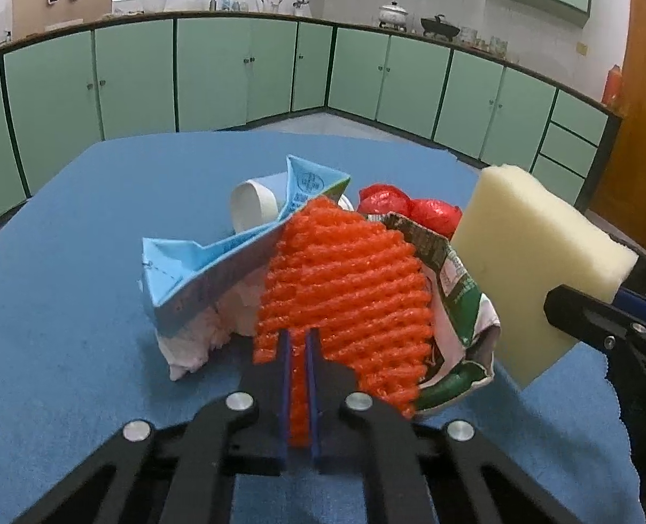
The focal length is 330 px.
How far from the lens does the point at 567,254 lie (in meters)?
0.109

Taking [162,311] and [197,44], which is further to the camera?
[197,44]

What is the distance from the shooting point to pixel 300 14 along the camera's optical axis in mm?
2266

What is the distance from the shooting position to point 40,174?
3.347 ft

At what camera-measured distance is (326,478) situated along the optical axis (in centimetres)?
12.3

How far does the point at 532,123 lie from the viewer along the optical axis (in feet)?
5.301

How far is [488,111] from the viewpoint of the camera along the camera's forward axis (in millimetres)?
1766

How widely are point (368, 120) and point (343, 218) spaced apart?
2.487m

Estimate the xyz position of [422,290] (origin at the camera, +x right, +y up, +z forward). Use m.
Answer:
(0.041, -0.011, 0.130)

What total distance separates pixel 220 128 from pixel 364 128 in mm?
1051

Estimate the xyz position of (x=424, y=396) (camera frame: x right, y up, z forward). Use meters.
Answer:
(0.040, -0.052, 0.117)

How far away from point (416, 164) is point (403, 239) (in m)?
0.304

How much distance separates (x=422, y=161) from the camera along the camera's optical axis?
0.419 metres

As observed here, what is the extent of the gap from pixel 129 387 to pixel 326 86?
8.793 ft

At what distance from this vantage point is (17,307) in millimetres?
157

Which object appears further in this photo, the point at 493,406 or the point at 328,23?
the point at 328,23

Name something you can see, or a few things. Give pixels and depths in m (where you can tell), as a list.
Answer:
- crumpled cartons (215, 272): 0.125 m
- orange foam net (338, 294)
